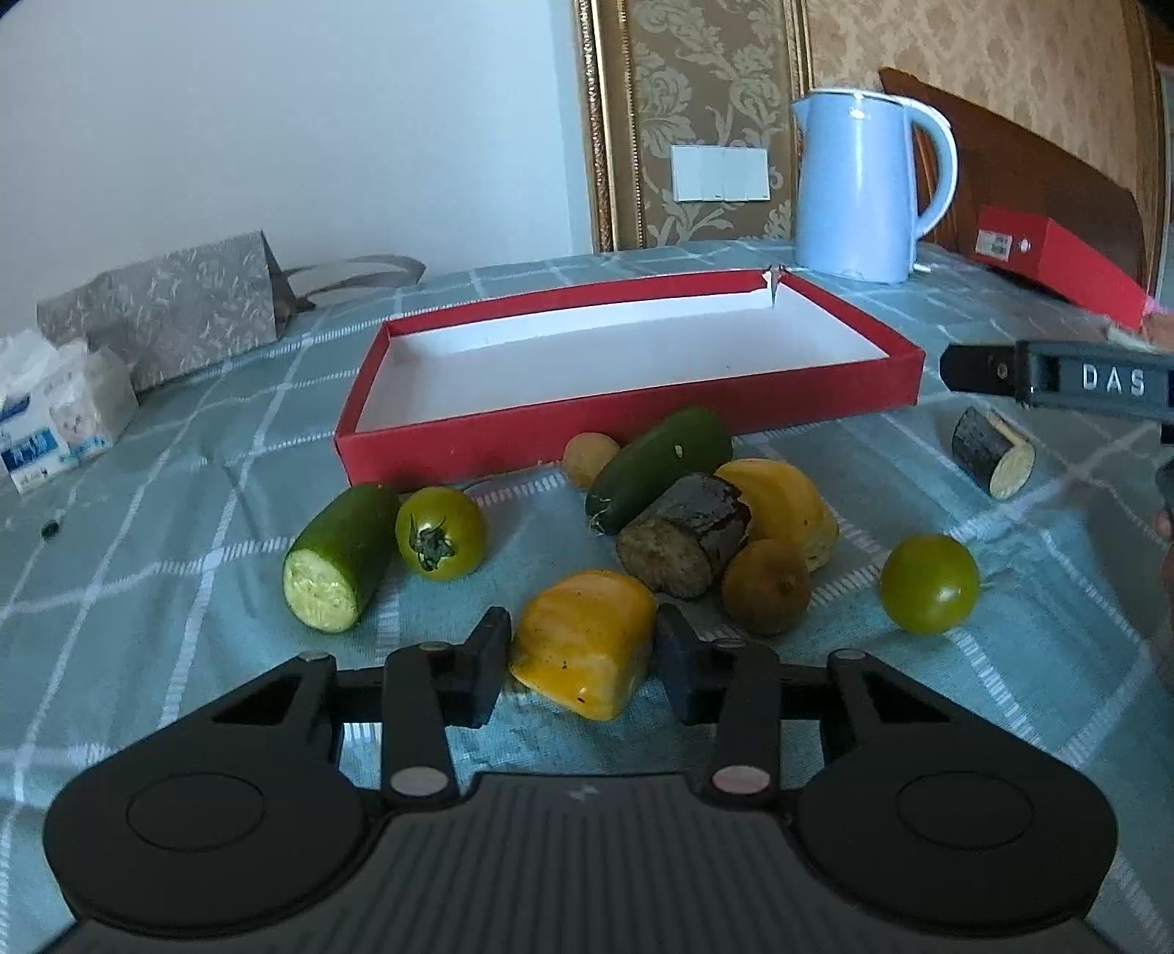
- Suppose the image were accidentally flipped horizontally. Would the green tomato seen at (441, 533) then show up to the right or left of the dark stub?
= right
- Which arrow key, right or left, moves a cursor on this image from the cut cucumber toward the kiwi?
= right
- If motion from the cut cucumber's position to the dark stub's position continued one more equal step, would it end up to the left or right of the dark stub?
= right
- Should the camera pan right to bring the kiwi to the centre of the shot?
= yes
